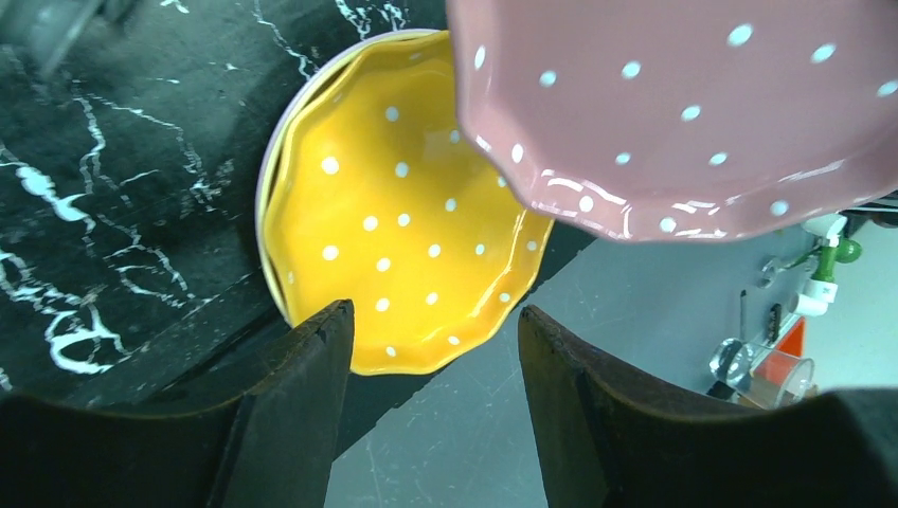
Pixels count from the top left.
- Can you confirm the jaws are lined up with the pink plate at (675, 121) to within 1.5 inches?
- no
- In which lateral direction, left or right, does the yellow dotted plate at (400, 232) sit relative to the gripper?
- left
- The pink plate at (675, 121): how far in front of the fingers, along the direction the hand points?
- 2.8 inches
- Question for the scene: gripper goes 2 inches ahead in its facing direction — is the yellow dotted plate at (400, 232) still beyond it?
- yes
